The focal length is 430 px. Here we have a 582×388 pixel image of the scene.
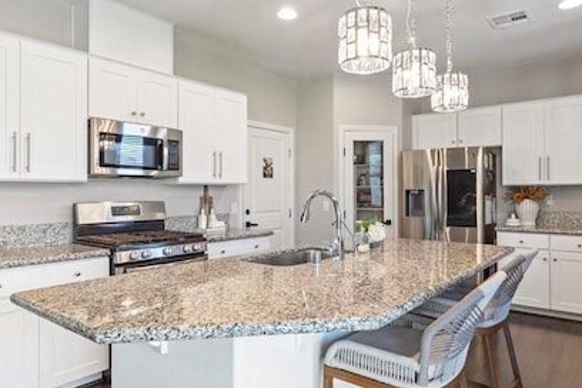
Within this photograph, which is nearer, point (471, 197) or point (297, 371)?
point (297, 371)

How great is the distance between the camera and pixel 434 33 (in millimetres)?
3890

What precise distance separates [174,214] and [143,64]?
135 centimetres

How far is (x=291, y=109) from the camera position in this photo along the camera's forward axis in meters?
5.42

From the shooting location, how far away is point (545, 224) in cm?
471

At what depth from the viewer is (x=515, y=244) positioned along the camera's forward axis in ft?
14.5

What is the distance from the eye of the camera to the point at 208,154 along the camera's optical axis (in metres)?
4.00

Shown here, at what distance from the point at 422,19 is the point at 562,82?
2.19m

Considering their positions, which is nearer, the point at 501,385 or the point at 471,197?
the point at 501,385

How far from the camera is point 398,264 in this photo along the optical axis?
211cm

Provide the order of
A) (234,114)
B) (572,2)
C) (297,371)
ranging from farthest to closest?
(234,114) → (572,2) → (297,371)

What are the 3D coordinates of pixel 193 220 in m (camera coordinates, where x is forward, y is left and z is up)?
(4.25, 0.94, -0.26)

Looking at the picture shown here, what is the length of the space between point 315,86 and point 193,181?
7.19ft

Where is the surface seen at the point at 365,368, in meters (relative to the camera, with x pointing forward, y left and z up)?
(1.57, -0.27, -0.64)

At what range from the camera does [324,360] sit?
1.69 meters

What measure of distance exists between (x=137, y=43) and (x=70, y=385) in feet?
8.29

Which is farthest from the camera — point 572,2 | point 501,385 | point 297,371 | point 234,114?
point 234,114

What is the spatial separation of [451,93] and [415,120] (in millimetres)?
2742

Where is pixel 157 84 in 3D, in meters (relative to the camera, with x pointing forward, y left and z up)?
(3.59, 1.08, 0.89)

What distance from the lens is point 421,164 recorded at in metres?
4.96

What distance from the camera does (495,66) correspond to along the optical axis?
490 centimetres

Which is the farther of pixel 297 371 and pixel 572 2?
pixel 572 2

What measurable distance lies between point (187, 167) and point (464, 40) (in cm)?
285
